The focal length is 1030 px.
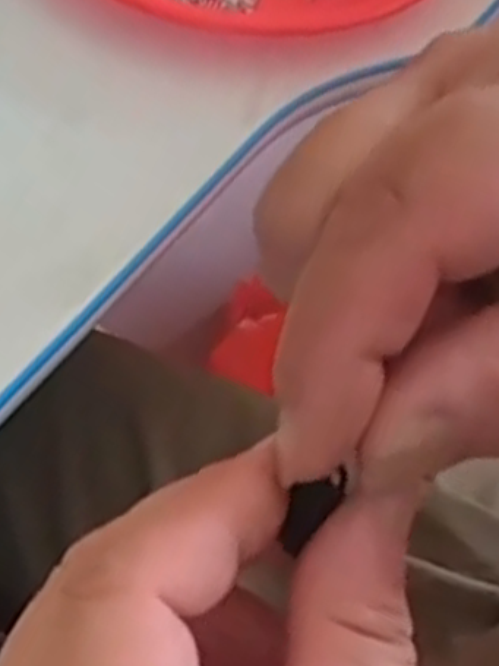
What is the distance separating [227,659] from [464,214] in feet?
0.292

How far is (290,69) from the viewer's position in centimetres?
44.3

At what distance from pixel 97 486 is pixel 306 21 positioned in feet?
0.802

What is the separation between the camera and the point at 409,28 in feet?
1.487

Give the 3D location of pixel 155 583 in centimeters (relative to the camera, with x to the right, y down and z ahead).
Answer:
(-1.3, 3.4, 14.8)

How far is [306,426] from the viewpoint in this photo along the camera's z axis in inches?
6.29

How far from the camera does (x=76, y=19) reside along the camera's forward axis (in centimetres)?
44.7

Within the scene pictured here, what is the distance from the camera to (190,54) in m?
0.441

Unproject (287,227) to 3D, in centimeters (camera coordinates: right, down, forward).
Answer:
(0.6, -1.7, 16.7)

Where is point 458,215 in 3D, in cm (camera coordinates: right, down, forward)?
(3.0, -1.7, 15.0)

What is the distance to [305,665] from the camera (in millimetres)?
162

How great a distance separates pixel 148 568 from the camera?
14.9 cm

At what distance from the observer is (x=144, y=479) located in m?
0.513

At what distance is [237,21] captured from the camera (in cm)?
44.1
